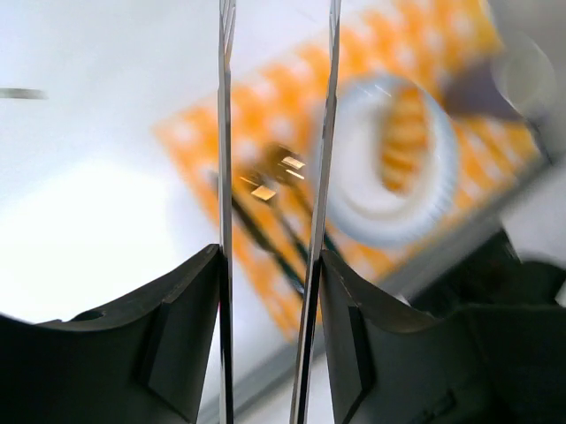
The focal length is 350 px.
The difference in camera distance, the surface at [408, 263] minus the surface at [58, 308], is one hundred twenty-four millimetres.
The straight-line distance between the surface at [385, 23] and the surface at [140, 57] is two hundred ninety-nine millimetres.
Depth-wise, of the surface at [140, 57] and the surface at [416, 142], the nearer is the surface at [140, 57].
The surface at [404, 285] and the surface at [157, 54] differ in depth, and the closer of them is the surface at [157, 54].
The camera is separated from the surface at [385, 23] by four hundred thirty-six millimetres.
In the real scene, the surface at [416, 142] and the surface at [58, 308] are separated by four hundred fifty millimetres, point to point.
